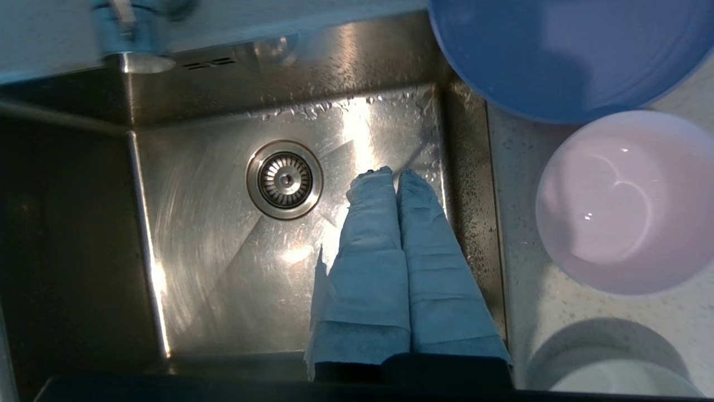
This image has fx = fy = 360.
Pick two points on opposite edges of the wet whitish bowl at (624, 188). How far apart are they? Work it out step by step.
Physical span ≈ 12.2 cm
Edge pixels: (624, 112), (624, 294)
Span in the image = 294 − 112 = 182 px
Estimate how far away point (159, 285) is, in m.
0.597
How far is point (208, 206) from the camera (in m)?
0.583
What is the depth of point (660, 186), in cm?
26.0
